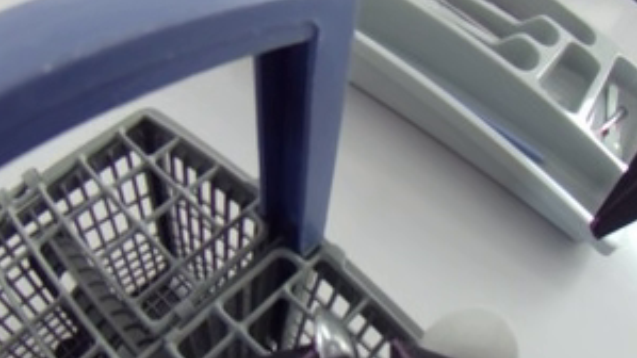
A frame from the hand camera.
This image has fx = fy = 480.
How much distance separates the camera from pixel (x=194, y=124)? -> 33.0 cm
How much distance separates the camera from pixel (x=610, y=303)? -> 28.6 cm
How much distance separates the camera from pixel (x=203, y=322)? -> 12.3 cm
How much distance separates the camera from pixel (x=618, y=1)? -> 66.0 cm
